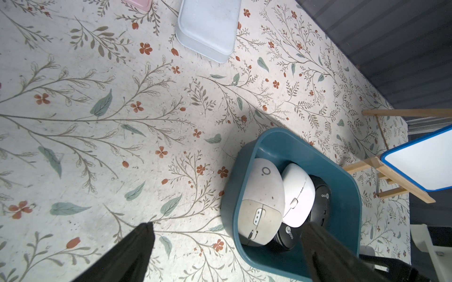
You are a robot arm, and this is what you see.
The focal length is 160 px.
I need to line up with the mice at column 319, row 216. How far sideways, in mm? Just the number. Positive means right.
167
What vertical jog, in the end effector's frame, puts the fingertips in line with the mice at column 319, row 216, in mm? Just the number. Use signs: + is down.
154
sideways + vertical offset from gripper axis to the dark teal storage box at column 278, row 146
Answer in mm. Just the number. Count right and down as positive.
[87, 38]
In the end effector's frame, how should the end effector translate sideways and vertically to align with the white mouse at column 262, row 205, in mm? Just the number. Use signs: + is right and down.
[44, 60]
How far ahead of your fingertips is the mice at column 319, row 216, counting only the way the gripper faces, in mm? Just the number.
133
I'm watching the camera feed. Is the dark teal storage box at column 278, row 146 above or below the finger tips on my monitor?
above
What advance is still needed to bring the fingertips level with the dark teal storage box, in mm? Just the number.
167
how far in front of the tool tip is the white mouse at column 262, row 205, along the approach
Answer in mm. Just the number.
73
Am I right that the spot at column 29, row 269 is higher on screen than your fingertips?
no
